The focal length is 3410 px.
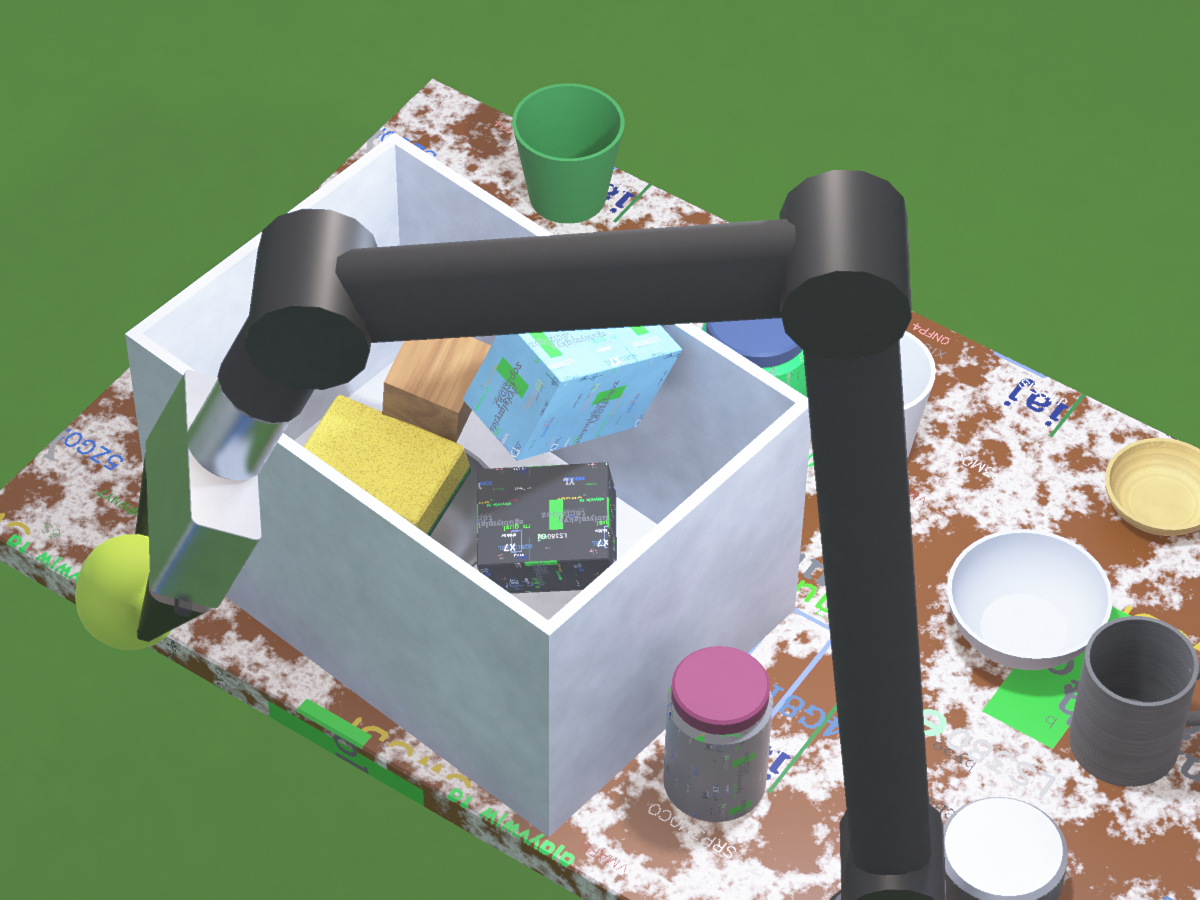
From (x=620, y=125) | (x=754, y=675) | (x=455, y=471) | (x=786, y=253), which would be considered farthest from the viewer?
(x=620, y=125)

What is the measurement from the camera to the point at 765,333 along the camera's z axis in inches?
93.76

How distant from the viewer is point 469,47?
383.3cm

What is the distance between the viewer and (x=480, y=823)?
7.541ft

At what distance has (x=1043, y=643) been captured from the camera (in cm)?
238.8

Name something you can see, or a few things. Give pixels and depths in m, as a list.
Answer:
- box (569, 385): 2.214 m
- bowl (1028, 598): 2.414 m

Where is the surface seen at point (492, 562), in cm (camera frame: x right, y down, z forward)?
(-7.3, 7.7, 233.1)

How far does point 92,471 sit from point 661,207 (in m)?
0.501

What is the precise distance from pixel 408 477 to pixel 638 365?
0.215 metres

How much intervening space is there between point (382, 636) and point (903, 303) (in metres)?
0.676

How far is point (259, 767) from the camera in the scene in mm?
3183

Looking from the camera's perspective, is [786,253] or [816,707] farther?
[816,707]

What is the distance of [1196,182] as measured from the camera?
145.92 inches

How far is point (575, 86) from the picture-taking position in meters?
2.643

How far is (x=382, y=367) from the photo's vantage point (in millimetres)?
2549

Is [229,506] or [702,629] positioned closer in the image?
[229,506]

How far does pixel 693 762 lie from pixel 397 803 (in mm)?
959

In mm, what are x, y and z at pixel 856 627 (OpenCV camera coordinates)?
(144, 100, 1920)
